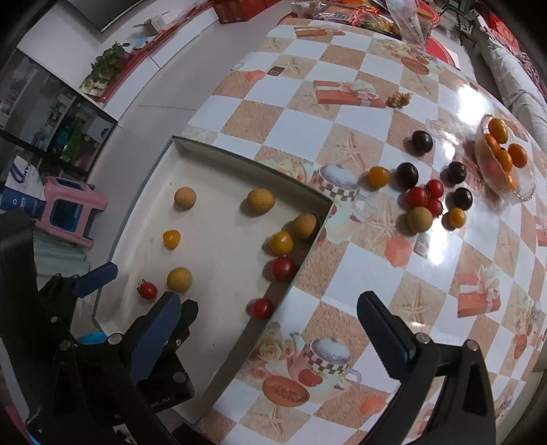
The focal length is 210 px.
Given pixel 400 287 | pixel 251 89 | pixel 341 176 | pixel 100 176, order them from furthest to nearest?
pixel 100 176 > pixel 251 89 > pixel 341 176 > pixel 400 287

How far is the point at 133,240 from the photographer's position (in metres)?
0.24

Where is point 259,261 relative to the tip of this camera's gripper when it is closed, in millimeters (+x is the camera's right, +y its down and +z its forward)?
(-10, -9, 78)

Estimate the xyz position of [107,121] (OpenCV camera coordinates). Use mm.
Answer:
(-1194, -837, 1047)

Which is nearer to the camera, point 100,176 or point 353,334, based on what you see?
point 353,334

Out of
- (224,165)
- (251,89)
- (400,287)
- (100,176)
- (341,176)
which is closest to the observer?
(400,287)

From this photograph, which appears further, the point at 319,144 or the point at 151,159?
the point at 151,159

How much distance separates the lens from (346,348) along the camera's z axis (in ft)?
0.58

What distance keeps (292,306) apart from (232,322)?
0.06m

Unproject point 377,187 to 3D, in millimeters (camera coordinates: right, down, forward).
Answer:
(114, -49, 197)

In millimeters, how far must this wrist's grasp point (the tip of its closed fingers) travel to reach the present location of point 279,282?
72

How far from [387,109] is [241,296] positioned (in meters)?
0.29

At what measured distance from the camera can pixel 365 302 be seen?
96mm

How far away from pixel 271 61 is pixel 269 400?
475mm

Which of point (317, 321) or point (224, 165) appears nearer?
point (317, 321)

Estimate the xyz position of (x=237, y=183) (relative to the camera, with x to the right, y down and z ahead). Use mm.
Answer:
(-35, -56, 229)

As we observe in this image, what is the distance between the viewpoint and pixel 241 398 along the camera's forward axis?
0.19m

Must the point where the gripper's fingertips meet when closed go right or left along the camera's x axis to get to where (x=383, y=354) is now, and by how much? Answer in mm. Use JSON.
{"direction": "right", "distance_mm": 50}

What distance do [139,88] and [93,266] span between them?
1351mm

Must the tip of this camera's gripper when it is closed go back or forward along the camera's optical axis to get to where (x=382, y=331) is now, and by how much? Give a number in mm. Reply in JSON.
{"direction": "back", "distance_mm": 53}

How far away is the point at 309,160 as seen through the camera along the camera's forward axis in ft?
0.72

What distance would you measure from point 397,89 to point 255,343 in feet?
1.23

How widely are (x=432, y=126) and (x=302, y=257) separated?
0.25 meters

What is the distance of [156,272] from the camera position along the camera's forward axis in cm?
23.1

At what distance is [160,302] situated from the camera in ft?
0.30

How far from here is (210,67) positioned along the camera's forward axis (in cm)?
108.2

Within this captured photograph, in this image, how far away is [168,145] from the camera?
8.91 inches
